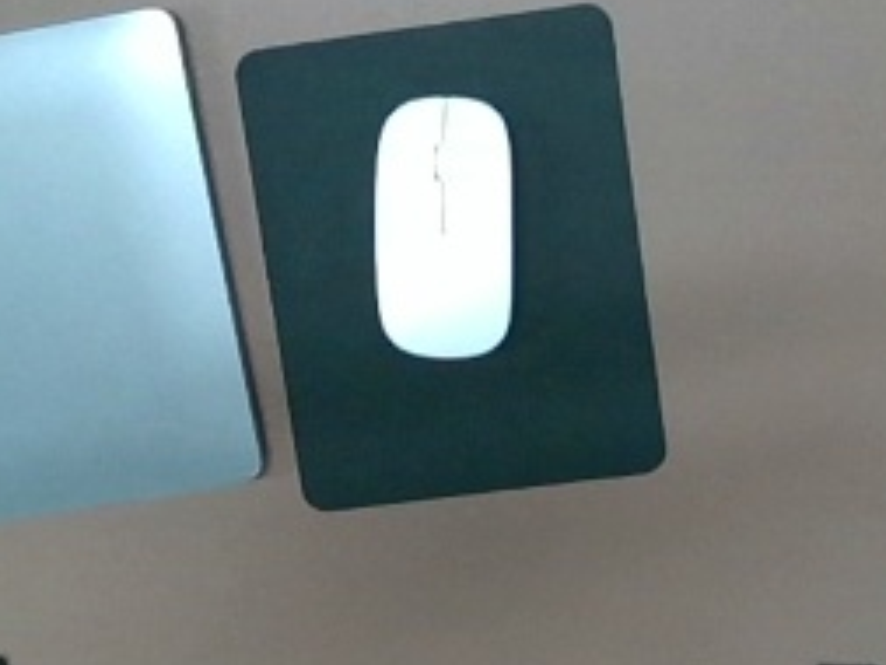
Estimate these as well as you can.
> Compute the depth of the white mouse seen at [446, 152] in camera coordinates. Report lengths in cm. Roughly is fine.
roughly 58 cm
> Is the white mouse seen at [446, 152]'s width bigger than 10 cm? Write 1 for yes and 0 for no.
0
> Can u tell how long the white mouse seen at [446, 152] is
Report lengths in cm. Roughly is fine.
roughly 11 cm
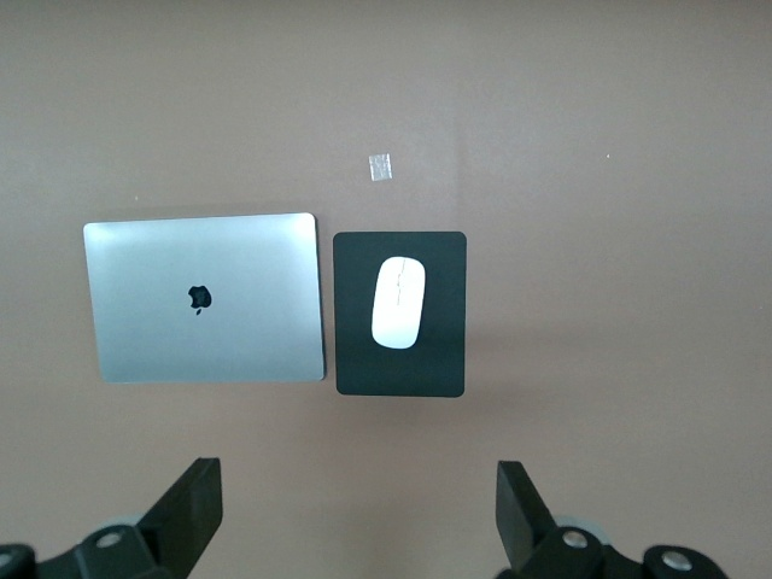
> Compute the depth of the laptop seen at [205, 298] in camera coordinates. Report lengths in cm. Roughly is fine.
roughly 59 cm
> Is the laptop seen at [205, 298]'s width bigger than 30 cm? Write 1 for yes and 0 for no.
0
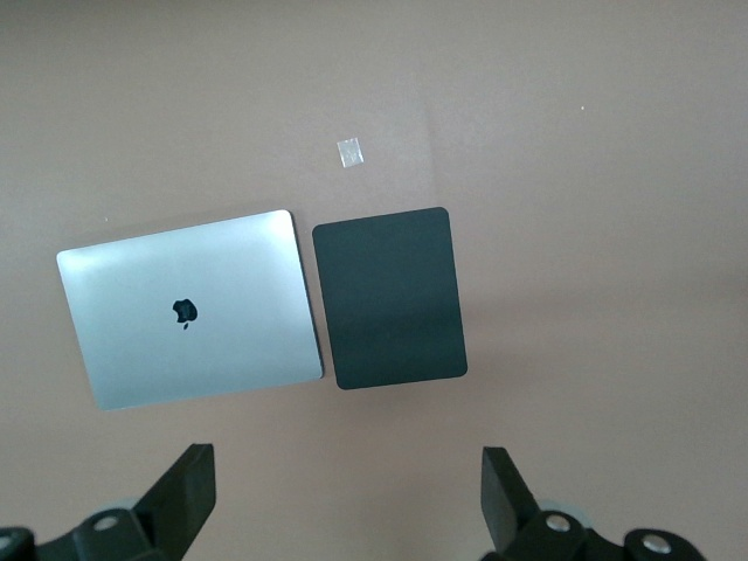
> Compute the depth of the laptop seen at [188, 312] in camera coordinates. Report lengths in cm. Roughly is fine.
roughly 56 cm
